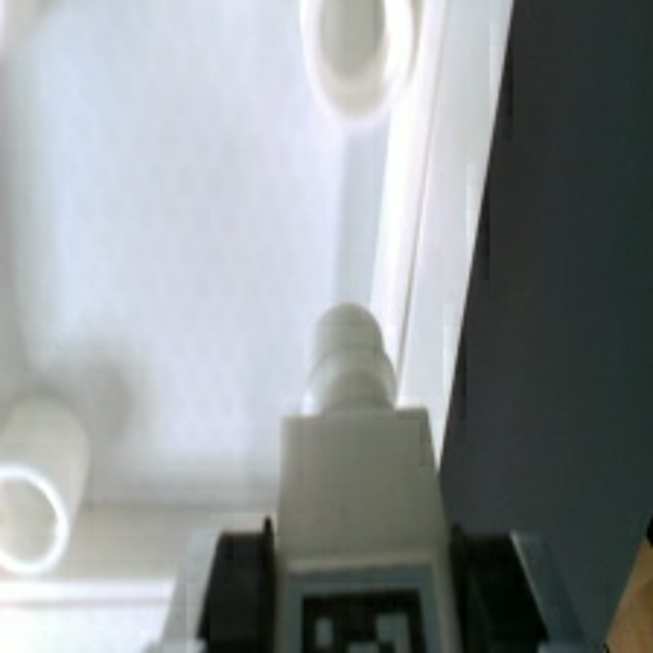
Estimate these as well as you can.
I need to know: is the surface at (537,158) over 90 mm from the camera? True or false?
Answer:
true
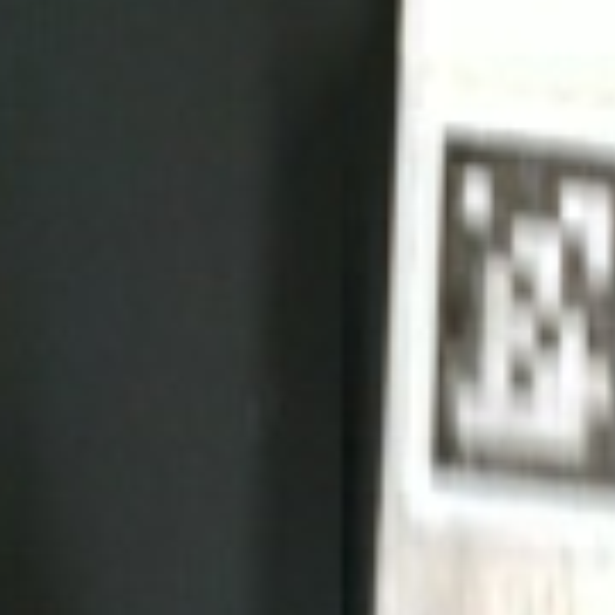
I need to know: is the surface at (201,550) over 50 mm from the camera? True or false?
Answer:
true
